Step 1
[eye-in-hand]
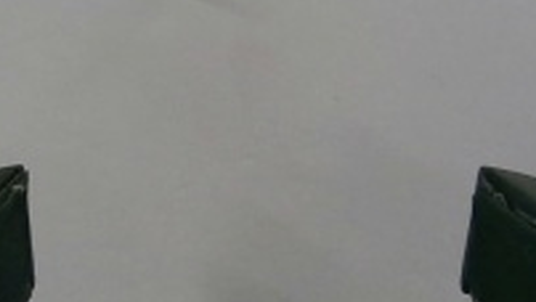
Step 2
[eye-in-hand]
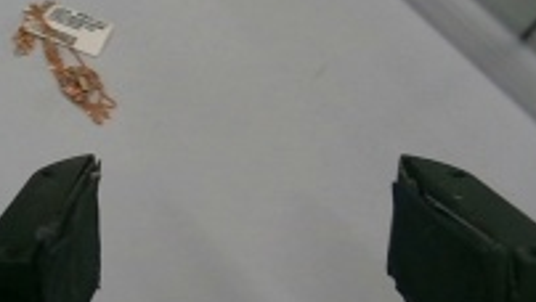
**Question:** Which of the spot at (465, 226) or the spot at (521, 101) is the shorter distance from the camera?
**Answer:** spot at (465, 226)

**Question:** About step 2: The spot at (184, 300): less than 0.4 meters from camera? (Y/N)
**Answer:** Y

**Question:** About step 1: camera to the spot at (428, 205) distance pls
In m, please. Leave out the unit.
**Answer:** 0.170

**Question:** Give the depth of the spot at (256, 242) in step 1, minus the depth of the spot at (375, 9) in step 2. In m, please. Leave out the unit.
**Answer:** -0.060

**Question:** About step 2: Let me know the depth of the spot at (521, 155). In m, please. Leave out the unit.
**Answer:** 0.204

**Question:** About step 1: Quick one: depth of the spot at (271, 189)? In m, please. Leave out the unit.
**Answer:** 0.168

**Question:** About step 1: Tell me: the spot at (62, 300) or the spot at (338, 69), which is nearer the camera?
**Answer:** spot at (62, 300)

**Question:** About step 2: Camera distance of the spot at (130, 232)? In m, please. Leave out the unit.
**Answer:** 0.183

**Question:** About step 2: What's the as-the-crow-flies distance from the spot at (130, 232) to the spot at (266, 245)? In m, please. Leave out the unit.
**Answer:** 0.044

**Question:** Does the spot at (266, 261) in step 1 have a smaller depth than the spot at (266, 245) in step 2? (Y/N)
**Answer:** Y

